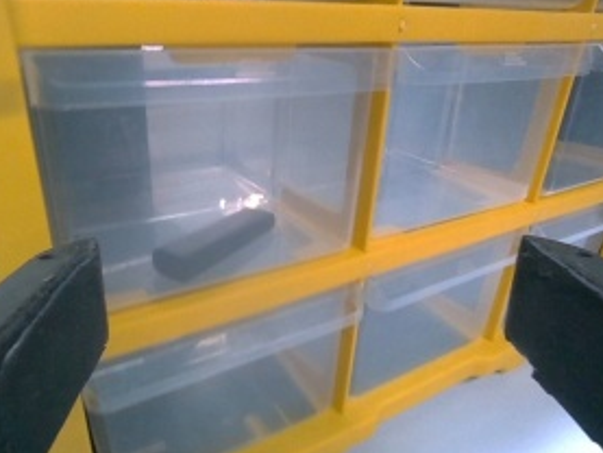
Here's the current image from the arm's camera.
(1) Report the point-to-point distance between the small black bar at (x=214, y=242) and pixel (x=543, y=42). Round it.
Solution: 7 inches
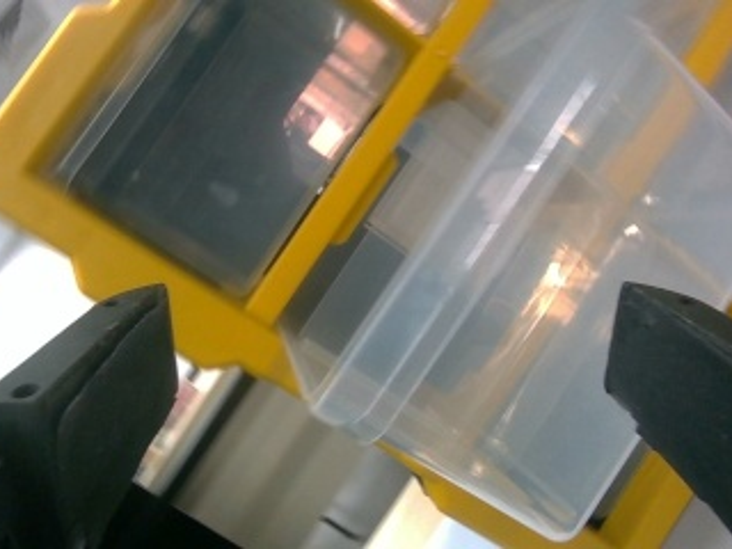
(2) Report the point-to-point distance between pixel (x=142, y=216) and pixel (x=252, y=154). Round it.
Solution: 2 inches
